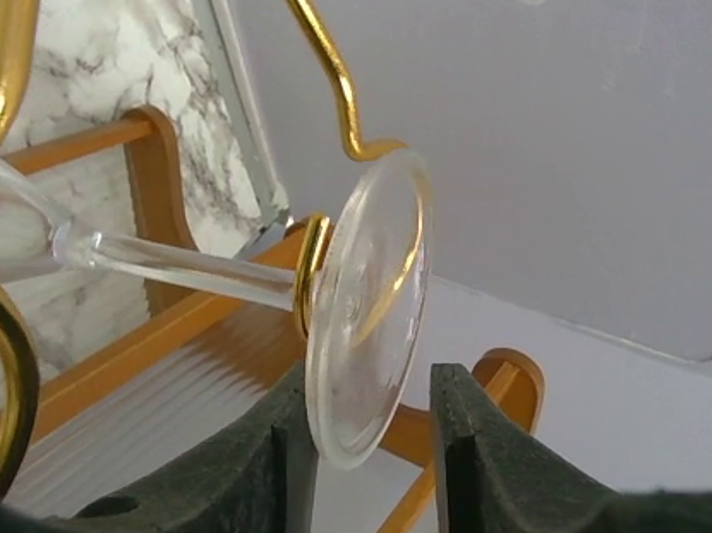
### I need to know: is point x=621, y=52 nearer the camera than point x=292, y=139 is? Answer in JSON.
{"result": true}

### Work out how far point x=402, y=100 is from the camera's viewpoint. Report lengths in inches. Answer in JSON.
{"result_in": 19.5}

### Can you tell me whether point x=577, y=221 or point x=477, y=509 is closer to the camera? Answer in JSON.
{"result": "point x=477, y=509"}

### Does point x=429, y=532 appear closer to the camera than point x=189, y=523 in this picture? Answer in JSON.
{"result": false}

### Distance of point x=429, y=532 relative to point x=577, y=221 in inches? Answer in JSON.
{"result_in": 9.8}

